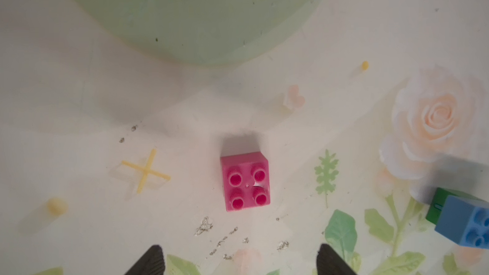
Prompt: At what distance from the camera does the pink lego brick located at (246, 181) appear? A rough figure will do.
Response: 14 cm

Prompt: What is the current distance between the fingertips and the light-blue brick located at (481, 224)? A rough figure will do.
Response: 19 cm

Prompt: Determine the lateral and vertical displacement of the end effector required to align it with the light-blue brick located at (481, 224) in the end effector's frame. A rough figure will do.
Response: 18 cm right and 4 cm down

